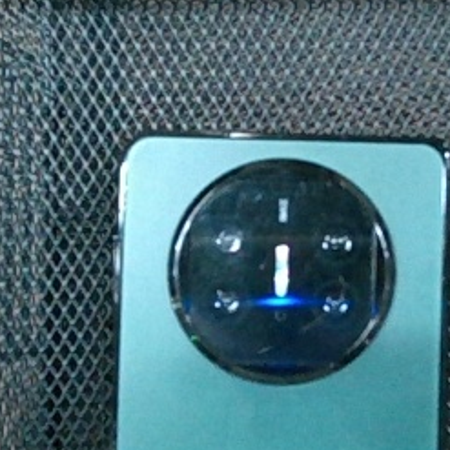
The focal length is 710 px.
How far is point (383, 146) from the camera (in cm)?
14.9
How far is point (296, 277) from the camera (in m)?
0.15
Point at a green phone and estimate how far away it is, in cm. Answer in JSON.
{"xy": [279, 398], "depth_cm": 14.7}
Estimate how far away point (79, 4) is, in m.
0.17
